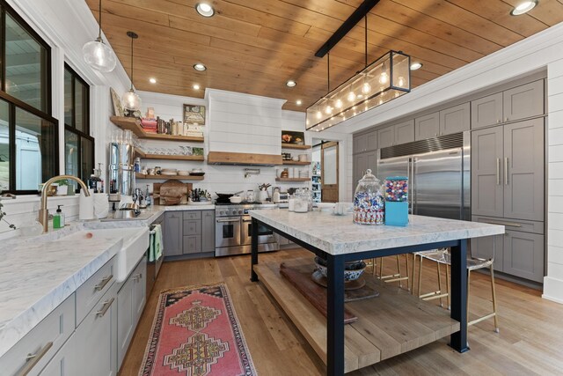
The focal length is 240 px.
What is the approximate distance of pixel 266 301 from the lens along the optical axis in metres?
2.52

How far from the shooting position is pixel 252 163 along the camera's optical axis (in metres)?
4.52

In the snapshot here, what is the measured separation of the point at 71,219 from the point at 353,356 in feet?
8.37

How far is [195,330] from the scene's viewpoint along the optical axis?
2.00 meters

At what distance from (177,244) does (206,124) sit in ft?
7.44

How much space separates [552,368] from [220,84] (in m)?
4.70

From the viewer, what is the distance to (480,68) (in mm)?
3102

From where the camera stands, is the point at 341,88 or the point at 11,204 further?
the point at 341,88

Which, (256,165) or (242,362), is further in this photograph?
(256,165)

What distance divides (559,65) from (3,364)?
4.39 m

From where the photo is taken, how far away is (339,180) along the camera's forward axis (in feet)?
18.8

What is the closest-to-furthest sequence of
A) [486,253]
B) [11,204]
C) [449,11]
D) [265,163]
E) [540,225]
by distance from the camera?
[11,204] < [449,11] < [540,225] < [486,253] < [265,163]

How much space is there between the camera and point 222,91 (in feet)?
13.9

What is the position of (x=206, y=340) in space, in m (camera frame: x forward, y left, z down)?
(1.88, 0.59, 1.19)

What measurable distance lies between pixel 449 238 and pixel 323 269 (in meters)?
1.03

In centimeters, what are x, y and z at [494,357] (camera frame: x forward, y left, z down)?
(166, -148, 117)

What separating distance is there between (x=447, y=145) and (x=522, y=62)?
1211 millimetres

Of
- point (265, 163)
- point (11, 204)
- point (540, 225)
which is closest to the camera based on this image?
point (11, 204)

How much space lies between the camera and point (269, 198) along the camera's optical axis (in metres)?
5.02

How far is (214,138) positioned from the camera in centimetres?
428

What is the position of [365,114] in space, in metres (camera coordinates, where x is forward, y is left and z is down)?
(5.04, -1.77, -1.53)

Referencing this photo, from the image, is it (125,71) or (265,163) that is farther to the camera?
(265,163)

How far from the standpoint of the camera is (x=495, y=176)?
10.1ft
